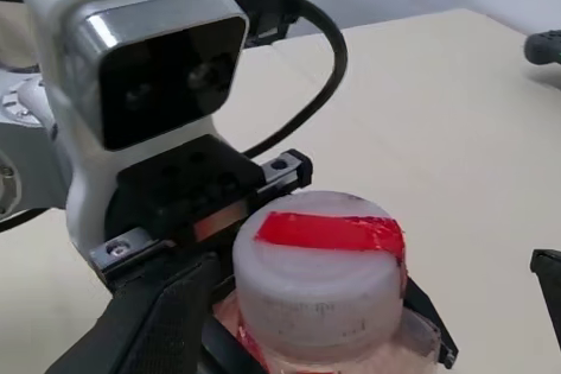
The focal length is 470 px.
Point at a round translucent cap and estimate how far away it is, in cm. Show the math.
Pixel: (317, 305)
Edges: (236, 286), (399, 266)
Size in pixels = sqrt((399 - 236)**2 + (286 - 266)**2) = 164 px
Physical size ~ 3.7 cm
Distance = focal length * physical size / size in pixels = 470 * 3.7 / 164 = 10.6 cm
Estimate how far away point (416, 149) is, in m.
0.49
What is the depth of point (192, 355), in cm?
8.4
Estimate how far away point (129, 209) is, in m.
0.14
